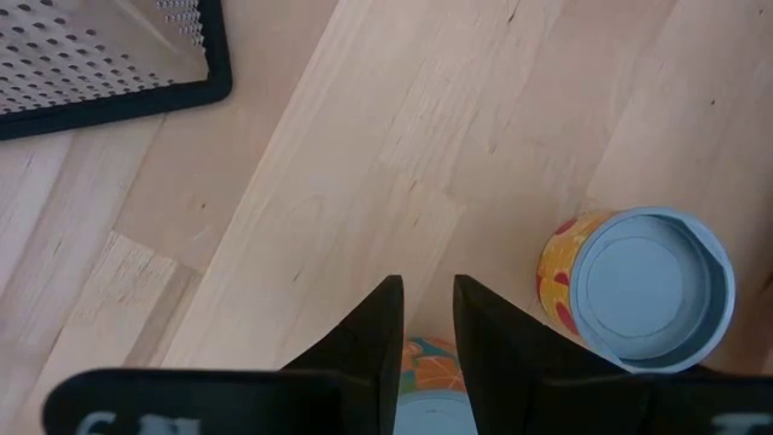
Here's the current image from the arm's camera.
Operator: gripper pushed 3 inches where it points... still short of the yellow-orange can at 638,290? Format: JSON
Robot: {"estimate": false}
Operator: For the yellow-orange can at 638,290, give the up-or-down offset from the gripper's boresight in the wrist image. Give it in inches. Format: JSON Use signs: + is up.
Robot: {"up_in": -1.0}
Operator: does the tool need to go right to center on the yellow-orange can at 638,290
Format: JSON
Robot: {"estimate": true}
